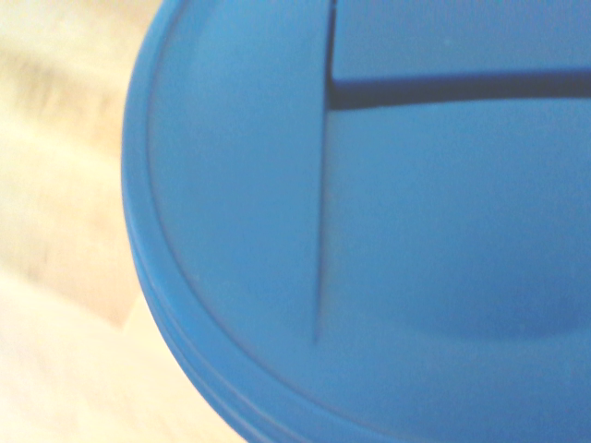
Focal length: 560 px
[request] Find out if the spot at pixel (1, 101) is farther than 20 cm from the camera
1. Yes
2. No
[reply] 1
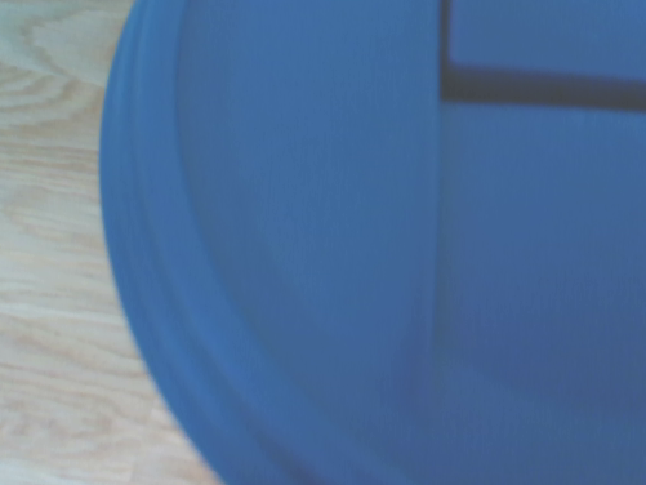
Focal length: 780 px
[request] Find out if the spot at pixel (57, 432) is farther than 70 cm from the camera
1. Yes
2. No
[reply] 2
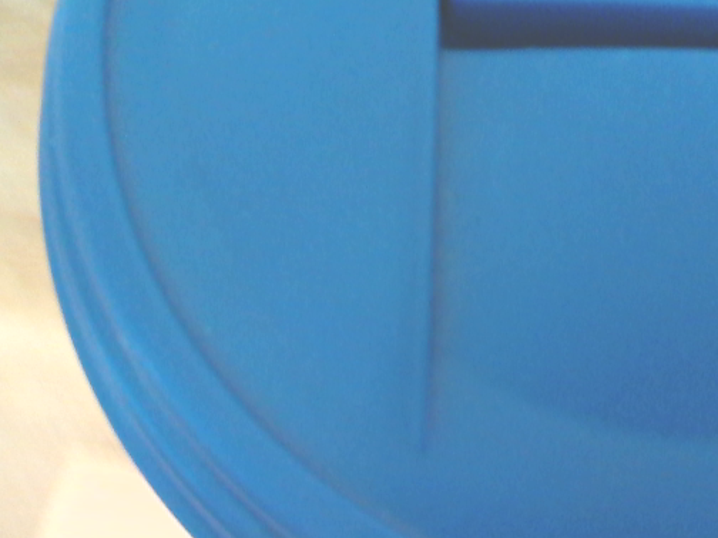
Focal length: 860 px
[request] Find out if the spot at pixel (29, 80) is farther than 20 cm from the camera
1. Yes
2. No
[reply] 1
